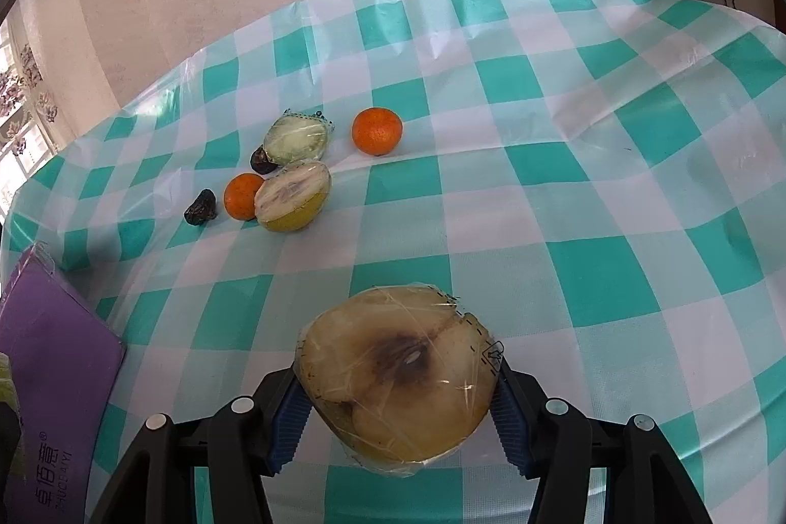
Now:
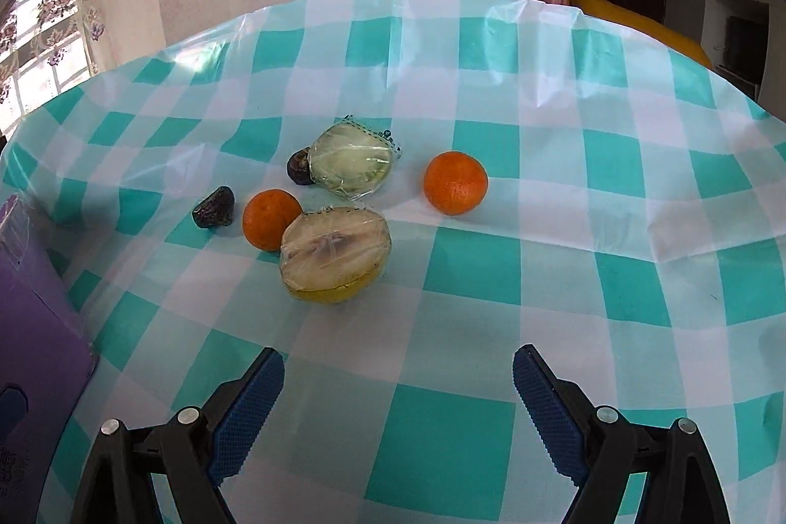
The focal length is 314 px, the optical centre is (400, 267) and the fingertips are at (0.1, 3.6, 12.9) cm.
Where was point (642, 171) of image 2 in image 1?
[535, 77]
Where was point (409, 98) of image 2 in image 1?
[333, 85]
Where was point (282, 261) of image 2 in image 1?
[257, 213]
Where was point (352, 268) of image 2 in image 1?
[304, 194]
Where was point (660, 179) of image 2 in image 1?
[554, 78]
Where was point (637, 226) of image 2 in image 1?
[542, 119]
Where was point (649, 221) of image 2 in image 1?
[552, 113]
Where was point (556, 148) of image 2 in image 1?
[456, 82]
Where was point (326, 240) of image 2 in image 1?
[284, 188]
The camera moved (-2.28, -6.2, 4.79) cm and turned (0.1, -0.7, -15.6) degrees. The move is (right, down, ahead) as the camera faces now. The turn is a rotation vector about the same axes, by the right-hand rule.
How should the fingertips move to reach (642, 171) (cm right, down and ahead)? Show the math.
Match in image 1: (535, 77)
Lens distortion: too large to triangulate
Depth ≈ 19.7 cm
Right of the camera ≈ 20.4 cm
Down from the camera ≈ -8.1 cm
From the fingertips = (right, down, depth) - fingertips = (20.4, -8.1, 19.7) - (0.1, 3.6, 12.9) = (20.3, -11.7, 6.8) cm
Would closing now pinch that exact spot? no
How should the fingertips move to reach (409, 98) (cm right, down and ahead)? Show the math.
Match in image 1: (333, 85)
Lens distortion: too large to triangulate
Depth ≈ 26.0 cm
Right of the camera ≈ 0.9 cm
Down from the camera ≈ -15.7 cm
From the fingertips = (right, down, depth) - fingertips = (0.9, -15.7, 26.0) - (0.1, 3.6, 12.9) = (0.8, -19.3, 13.1) cm
Would closing now pinch that exact spot? no
